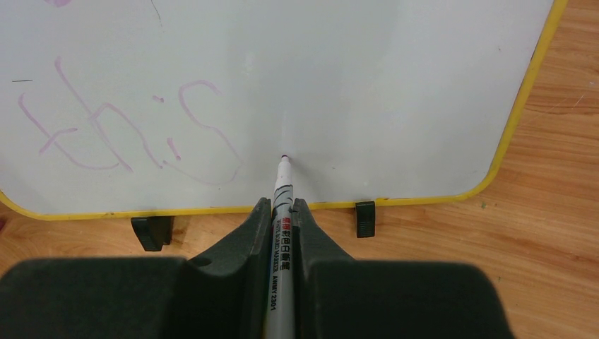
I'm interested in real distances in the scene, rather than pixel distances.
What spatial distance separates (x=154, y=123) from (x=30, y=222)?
181mm

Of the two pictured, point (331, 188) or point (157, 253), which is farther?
point (157, 253)

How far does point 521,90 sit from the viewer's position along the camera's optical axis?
162 mm

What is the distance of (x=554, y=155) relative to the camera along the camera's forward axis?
242 millimetres

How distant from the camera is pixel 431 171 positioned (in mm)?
195

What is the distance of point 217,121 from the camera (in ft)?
0.580

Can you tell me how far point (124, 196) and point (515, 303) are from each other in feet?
0.942

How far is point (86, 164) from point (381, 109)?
0.190m

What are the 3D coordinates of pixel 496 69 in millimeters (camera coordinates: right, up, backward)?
(104, 51, -155)

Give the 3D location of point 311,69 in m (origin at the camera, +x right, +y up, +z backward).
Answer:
(0.007, 0.051, -0.158)

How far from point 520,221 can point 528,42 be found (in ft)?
0.469

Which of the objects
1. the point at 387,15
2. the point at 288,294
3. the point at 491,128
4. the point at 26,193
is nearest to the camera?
the point at 288,294

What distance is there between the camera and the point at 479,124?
175 millimetres

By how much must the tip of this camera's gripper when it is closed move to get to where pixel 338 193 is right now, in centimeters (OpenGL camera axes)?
(3.5, 0.2, -5.9)

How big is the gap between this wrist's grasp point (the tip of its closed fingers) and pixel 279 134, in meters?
0.051

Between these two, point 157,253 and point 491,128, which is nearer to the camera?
point 491,128

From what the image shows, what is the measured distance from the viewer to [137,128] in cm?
18.1

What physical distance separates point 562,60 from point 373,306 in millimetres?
345

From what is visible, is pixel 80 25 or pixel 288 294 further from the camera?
pixel 80 25

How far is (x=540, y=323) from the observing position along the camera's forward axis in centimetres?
20.8

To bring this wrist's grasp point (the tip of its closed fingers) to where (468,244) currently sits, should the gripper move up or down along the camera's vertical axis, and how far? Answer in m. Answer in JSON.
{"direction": "down", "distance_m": 0.038}

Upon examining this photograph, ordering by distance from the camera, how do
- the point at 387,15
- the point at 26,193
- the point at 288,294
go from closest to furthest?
the point at 288,294 < the point at 387,15 < the point at 26,193

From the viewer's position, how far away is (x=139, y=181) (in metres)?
0.205

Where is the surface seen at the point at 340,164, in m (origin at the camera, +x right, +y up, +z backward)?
(0.028, 0.002, -0.193)

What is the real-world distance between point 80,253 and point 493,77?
0.318 meters

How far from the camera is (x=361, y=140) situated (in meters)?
0.183

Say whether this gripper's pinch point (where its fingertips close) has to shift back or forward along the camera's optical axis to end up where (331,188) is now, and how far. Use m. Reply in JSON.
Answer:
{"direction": "forward", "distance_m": 0.057}
